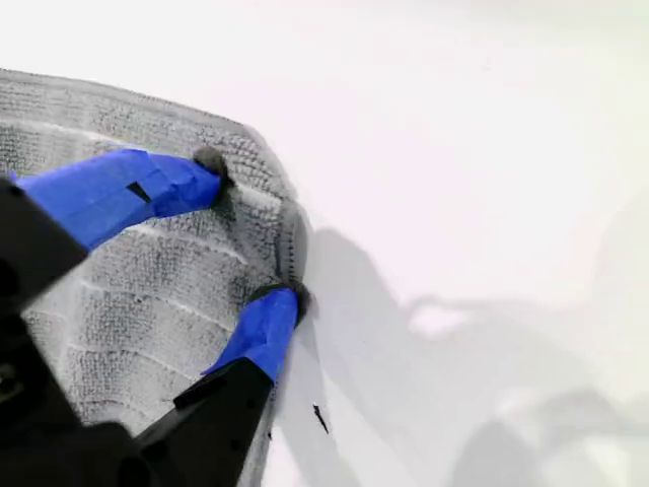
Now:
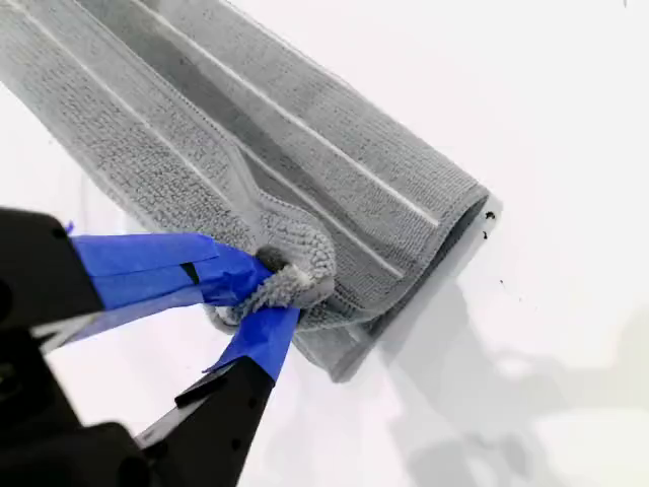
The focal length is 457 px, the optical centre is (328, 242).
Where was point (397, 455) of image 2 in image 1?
out of view
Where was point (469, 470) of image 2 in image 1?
out of view
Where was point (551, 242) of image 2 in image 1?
out of view
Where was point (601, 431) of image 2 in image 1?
out of view
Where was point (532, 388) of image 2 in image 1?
out of view
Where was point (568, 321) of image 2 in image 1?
out of view
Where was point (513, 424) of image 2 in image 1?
out of view
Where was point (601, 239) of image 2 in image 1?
out of view
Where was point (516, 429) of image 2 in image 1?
out of view
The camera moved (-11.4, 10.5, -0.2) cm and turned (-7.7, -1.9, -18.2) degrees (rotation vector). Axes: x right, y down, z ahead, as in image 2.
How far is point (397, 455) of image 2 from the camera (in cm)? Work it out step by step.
In image 1: out of view, so can't triangulate
Depth ~ 22.6 cm
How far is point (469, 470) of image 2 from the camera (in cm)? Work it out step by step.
In image 1: out of view, so can't triangulate
Depth ~ 20.6 cm
